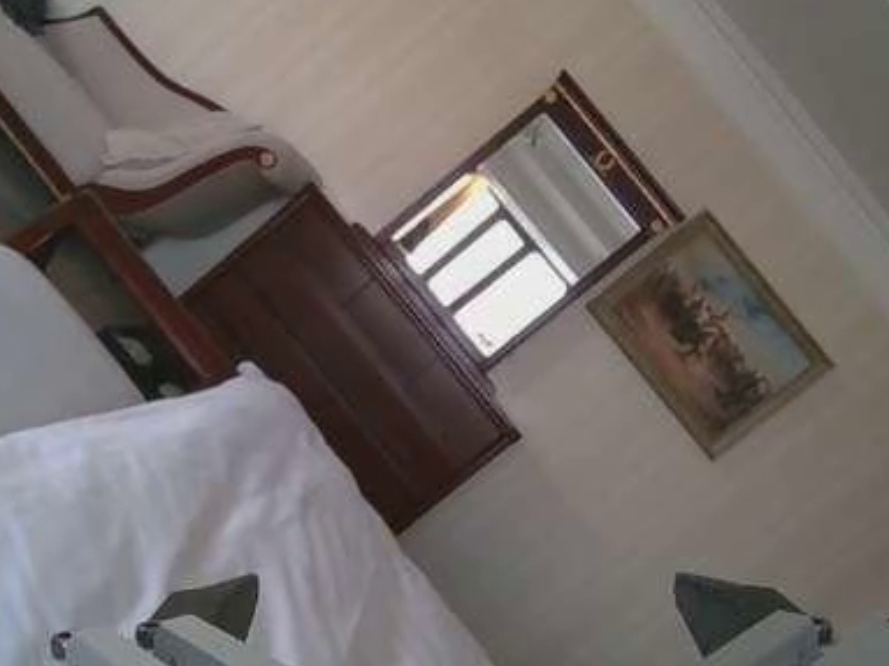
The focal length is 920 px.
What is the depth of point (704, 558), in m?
3.719
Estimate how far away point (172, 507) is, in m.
1.003
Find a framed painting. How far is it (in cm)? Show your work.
Position in the image: (697, 319)
Opposite edges: (644, 255), (772, 411)
Size in the image = √((772 − 644)² + (411 − 255)²) = 202 px
True size ≈ 81.5 cm
Distance = focal length × true size / size in the image = 920 × 81.5 / 202 = 371.2 cm
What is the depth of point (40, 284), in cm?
164.5
